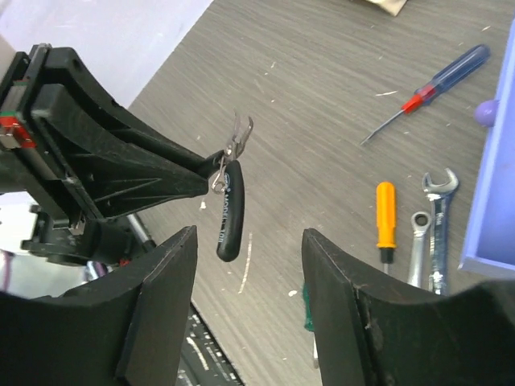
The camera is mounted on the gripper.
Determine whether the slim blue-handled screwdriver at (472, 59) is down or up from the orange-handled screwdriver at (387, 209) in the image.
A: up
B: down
A
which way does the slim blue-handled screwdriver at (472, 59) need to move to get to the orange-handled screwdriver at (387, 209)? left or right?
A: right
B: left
B
